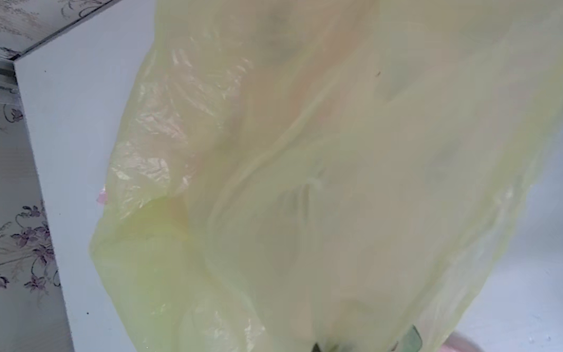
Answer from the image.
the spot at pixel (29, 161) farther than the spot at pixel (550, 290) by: 0.292 m.
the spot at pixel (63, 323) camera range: 0.514 m.
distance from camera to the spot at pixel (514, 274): 0.249 m.
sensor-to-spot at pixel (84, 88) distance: 0.430 m.
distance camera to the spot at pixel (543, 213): 0.238 m.
